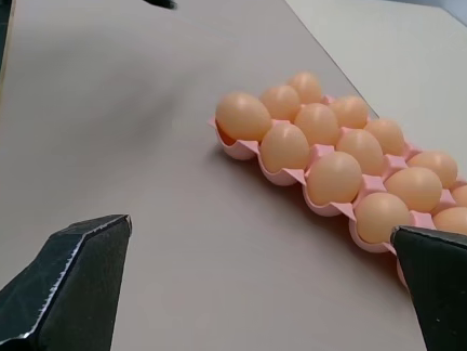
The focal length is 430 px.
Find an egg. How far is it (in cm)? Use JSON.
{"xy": [333, 180], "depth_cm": 30.5}
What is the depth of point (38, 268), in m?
0.068
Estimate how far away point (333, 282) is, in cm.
30.3
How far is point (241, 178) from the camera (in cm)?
35.9
